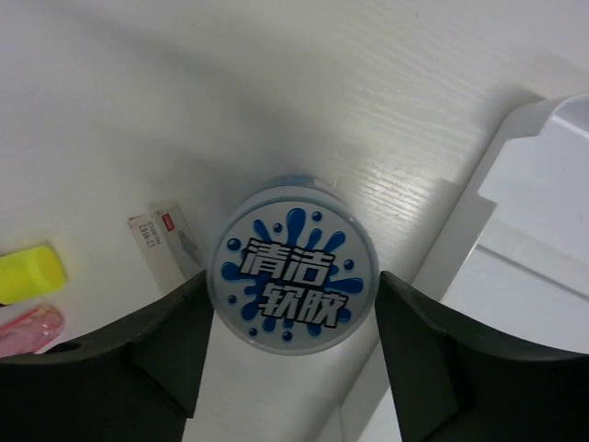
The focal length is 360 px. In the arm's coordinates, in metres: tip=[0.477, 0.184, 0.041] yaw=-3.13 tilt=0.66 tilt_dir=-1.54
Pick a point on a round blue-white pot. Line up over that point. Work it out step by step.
Round blue-white pot: at (294, 276)
Spot straight below the gripper: (294, 278)
Offset right in the image ≈ 0.000 m
Offset up in the image ≈ 0.006 m
Image right, in the arm's axes = (cos(yaw), sin(yaw)) = (cos(-3.13), sin(-3.13)) = (-1.000, -0.012)
Image up, in the arm's axes = (-sin(yaw), cos(yaw)) = (0.012, -1.000)
Move = offset right × image right + offset up × image up = 0.000 × (-1.000, -0.012) + 0.006 × (0.012, -1.000) = (0.000, -0.006) m
Goal = tip + move = (0.477, 0.184) + (0.000, -0.006) = (0.477, 0.178) m
Distance to move = √(0.000² + (-0.006)²) = 0.006 m
Lined up to begin with (within 0.02 m)? 0.006 < 0.02, so yes
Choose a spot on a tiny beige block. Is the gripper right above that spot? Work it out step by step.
Tiny beige block: at (166, 242)
Spot straight below the gripper: (294, 278)
Offset right in the image ≈ -0.062 m
Offset up in the image ≈ 0.009 m
Image right, in the arm's axes = (cos(yaw), sin(yaw)) = (cos(-3.13), sin(-3.13)) = (-1.000, -0.012)
Image up, in the arm's axes = (-sin(yaw), cos(yaw)) = (0.012, -1.000)
Move = offset right × image right + offset up × image up = -0.062 × (-1.000, -0.012) + 0.009 × (0.012, -1.000) = (0.062, -0.008) m
Goal = tip + move = (0.477, 0.184) + (0.062, -0.008) = (0.539, 0.176) m
Distance to move = √(0.062² + (-0.008)²) = 0.063 m
Lined up (within 0.02 m)? 0.063 ≥ 0.02, so no
